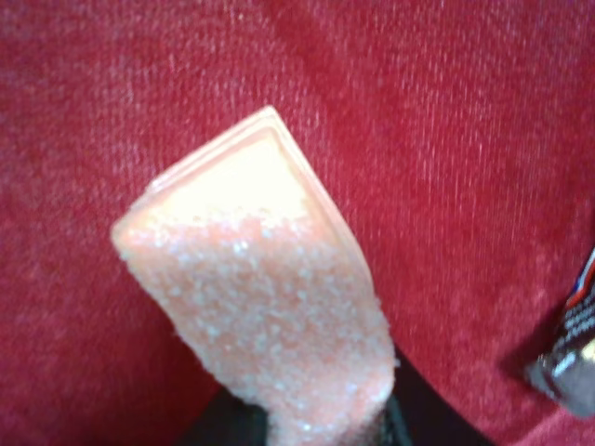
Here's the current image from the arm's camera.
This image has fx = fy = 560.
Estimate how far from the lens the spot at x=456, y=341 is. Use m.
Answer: ~0.210 m.
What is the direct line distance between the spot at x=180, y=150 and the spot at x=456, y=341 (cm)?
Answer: ~12.2 cm.
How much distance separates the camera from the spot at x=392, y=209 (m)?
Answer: ~0.193 m.
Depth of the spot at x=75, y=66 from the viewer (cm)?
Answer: ~17.4 cm.
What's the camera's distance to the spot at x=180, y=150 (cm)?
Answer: ~18.3 cm.
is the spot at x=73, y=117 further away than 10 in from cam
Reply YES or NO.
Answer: NO.
